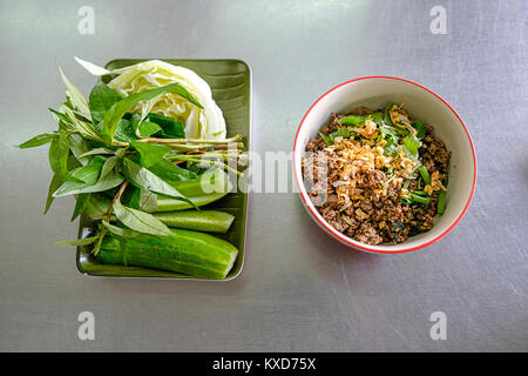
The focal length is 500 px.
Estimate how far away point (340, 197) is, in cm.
44.7
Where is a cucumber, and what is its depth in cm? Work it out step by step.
Pixel: (171, 253)
Opposite edges: (100, 249), (236, 256)
Size in pixels = sqrt((236 - 100)^2 + (256 - 249)^2) = 136 px
Real size ≈ 13.2 cm
Distance from the camera = focal length * real size / size in pixels = 500 * 13.2 / 136 = 48.5 cm
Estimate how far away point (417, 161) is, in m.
0.461
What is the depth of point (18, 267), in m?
0.550
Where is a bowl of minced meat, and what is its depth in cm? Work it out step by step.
Pixel: (381, 176)
Opposite edges: (295, 150), (468, 202)
Size in pixels = sqrt((468 - 295)^2 + (202 - 150)^2) = 181 px
Real size ≈ 16.5 cm
Distance from the camera = focal length * real size / size in pixels = 500 * 16.5 / 181 = 45.6 cm
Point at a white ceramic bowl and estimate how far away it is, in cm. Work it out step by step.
Pixel: (415, 109)
Opposite edges: (322, 95), (469, 201)
Size in pixels = sqrt((469 - 322)^2 + (201 - 95)^2) = 181 px
Real size ≈ 16.7 cm
Distance from the camera = focal length * real size / size in pixels = 500 * 16.7 / 181 = 46.1 cm
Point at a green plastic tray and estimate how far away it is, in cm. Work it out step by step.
Pixel: (236, 120)
Opposite edges: (144, 275), (241, 61)
Size in pixels = sqrt((241 - 144)^2 + (275 - 61)^2) = 235 px
Real size ≈ 24.8 cm
Distance from the camera = focal length * real size / size in pixels = 500 * 24.8 / 235 = 52.8 cm
